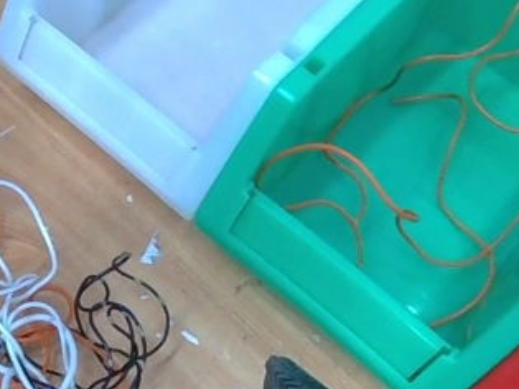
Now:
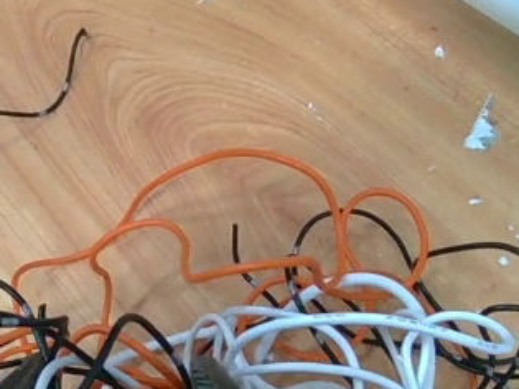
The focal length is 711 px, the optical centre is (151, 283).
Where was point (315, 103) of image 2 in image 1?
[50, 227]
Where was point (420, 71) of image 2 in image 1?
[118, 211]
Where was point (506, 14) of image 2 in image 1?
[155, 188]
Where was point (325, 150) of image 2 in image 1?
[55, 260]
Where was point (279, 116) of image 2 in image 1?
[26, 234]
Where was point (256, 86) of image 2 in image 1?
[12, 213]
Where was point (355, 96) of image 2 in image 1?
[75, 224]
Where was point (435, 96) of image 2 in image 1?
[125, 227]
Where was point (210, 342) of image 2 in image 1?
out of view
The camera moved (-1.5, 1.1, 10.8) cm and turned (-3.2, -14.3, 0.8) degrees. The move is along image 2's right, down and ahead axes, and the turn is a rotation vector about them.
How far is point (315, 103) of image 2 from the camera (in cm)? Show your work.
In image 1: (50, 227)
Lens distortion: small
Without the rotation = (50, 227) rotated by (3.2, 14.3, -0.8) degrees = (227, 187)
Parallax in x = 227 - 315 = -88 px
Pixels from centre = 227 - 151 = 76 px
Depth = (focal length * move right - pixels from centre * move ahead) / parallax = (711 * (-1.5) - 76 * 10.8) / (-88) = (-1066.5 - 820.8) / (-88) = -1887.3 / (-88) = 21.4 cm
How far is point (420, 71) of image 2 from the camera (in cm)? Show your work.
In image 1: (118, 211)
Lens distortion: small
Without the rotation = (118, 211) rotated by (3.2, 14.3, -0.8) degrees = (297, 168)
Parallax in x = 297 - 420 = -123 px
Pixels from centre = 297 - 151 = 146 px
Depth = (focal length * move right - pixels from centre * move ahead) / parallax = (711 * (-1.5) - 146 * 10.8) / (-123) = (-1066.5 - 1576.8) / (-123) = -2643.3 / (-123) = 21.5 cm
